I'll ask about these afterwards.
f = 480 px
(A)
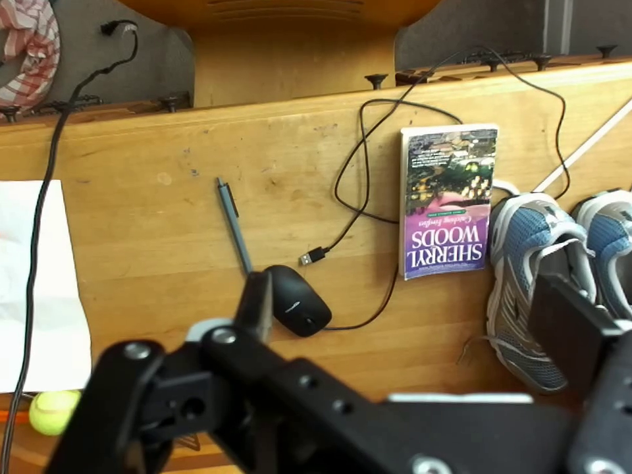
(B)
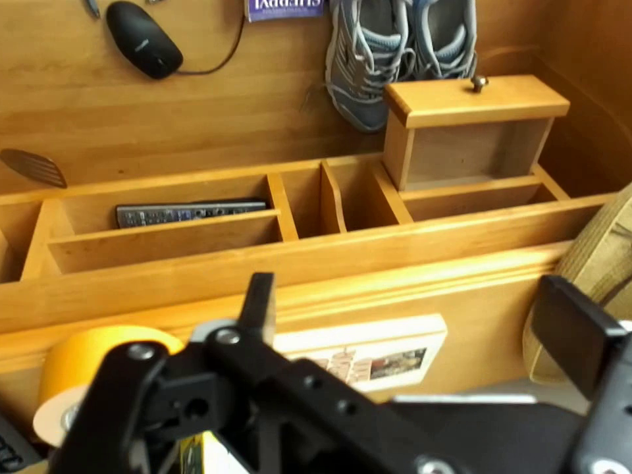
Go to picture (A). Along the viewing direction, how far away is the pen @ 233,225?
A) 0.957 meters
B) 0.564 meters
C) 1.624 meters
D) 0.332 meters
B
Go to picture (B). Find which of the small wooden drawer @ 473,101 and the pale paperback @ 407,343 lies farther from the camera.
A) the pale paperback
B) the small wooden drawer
B
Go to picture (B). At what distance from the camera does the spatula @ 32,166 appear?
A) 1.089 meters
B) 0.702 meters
B
